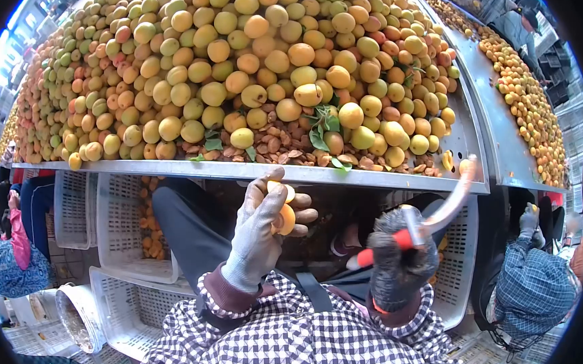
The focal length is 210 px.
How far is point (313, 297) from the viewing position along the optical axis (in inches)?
11.86

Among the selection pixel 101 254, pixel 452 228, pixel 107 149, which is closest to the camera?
pixel 107 149

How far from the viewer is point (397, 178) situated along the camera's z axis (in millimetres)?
346

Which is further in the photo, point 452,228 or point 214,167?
point 452,228

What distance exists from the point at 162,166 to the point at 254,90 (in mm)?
218

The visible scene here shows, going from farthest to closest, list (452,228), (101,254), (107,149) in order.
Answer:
(452,228) > (101,254) > (107,149)

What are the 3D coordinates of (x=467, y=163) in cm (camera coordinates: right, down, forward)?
(45.1, -4.8, 38.8)

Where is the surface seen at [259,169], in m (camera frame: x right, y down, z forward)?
(-0.052, -0.020, 0.335)

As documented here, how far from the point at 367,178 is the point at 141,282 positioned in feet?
2.158

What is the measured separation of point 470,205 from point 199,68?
92.0 cm

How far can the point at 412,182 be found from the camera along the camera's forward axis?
34.0 cm

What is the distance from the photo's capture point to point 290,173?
0.338 metres

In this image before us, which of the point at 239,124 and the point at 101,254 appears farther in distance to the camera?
the point at 101,254

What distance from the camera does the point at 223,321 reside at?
0.234 meters

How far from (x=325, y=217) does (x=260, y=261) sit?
1.802ft

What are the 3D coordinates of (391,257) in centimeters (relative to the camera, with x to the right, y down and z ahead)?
(8.4, 6.2, 15.0)

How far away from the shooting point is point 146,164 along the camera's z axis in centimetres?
33.0

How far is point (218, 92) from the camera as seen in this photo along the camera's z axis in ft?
1.041

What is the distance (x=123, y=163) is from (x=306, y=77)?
406 mm

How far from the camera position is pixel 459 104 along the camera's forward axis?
1.407ft

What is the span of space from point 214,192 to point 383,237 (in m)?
0.743

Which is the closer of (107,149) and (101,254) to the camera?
(107,149)

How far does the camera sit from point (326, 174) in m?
0.339
